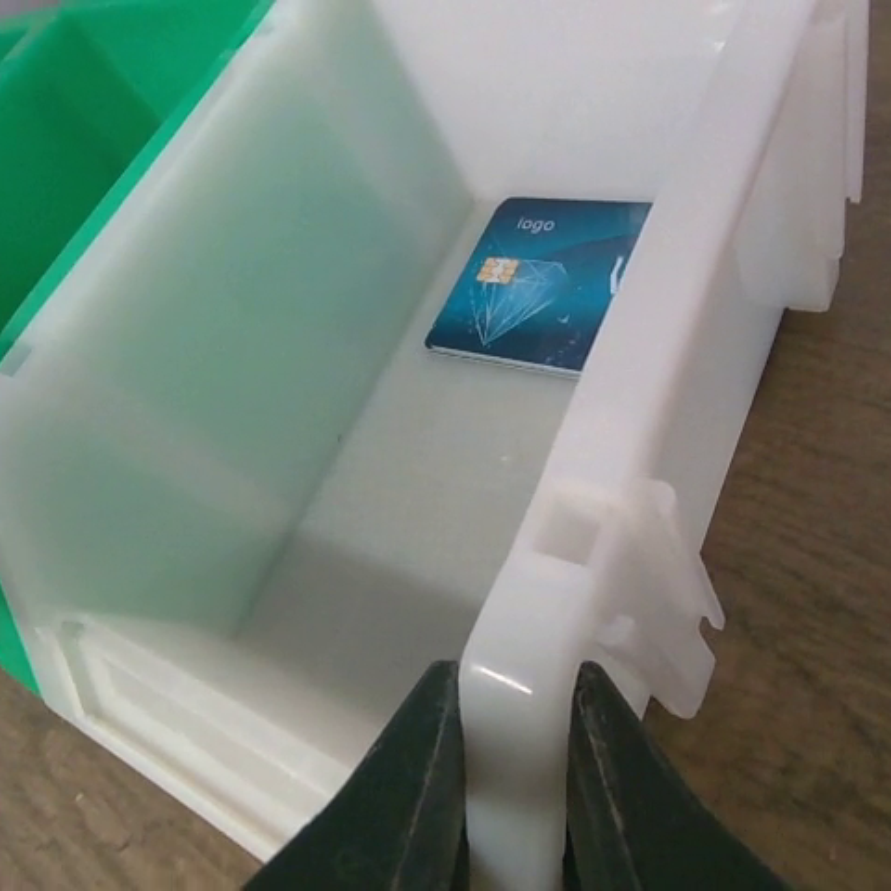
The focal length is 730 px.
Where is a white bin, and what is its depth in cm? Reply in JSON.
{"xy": [253, 505], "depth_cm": 17.1}
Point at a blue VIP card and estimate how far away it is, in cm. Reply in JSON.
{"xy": [529, 301], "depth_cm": 18.8}
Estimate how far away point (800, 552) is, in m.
0.14
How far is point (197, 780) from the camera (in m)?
0.12
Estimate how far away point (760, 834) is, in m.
0.12
